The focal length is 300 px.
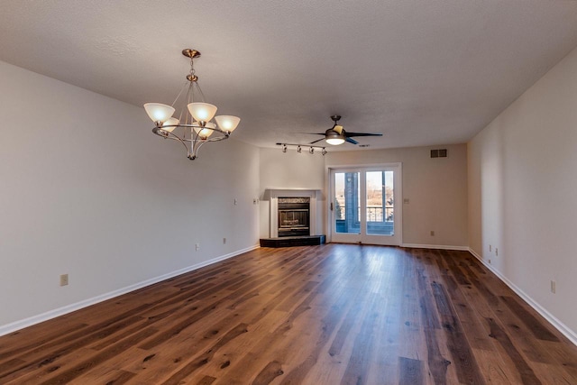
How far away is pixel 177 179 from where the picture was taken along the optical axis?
4797 mm

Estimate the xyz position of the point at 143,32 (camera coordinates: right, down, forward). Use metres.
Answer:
(-1.09, -1.21, 2.26)

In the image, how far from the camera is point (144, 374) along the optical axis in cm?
211

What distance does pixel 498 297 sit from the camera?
3650mm

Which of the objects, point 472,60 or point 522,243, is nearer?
point 472,60

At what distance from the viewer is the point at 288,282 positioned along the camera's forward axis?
436 cm

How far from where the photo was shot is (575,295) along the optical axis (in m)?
2.54

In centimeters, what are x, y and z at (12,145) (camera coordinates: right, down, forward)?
(-263, -45, 286)

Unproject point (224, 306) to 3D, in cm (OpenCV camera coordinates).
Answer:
(-74, 130, 344)

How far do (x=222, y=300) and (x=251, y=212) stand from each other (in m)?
3.54

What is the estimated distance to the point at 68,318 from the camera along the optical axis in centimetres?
311

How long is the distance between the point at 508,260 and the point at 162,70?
4.93 m

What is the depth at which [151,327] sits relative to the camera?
2893mm

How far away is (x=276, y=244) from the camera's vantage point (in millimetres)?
7309

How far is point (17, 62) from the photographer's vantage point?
279cm

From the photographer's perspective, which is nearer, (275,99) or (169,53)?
(169,53)

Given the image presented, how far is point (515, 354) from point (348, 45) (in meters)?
2.78

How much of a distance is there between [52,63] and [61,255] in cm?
195

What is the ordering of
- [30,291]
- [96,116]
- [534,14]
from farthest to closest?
[96,116], [30,291], [534,14]

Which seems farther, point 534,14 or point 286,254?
point 286,254

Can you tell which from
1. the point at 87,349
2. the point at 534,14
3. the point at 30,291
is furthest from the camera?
the point at 30,291

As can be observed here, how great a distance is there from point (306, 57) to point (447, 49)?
3.87 feet

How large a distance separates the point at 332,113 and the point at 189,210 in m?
2.82
